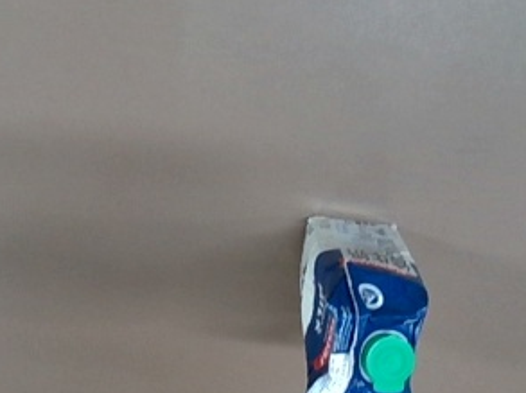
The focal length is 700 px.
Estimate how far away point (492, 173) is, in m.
0.570
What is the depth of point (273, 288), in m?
0.613
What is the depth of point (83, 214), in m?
0.613
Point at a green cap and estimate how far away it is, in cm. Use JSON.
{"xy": [386, 352], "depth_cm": 41.3}
